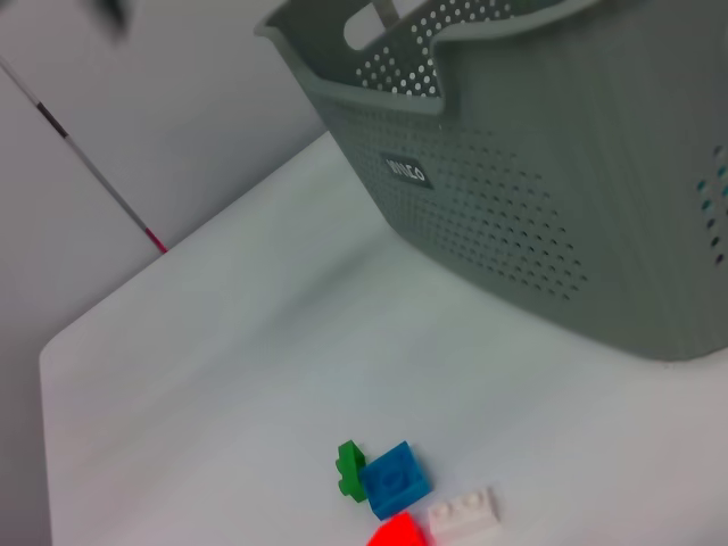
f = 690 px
[INFO] depth at the grey-green perforated storage bin: 28.2 cm
[INFO] the blue block breadth: 3.2 cm
[INFO] d(the grey-green perforated storage bin seen at (549, 159), the blue block seen at (395, 482)): 18.8 cm
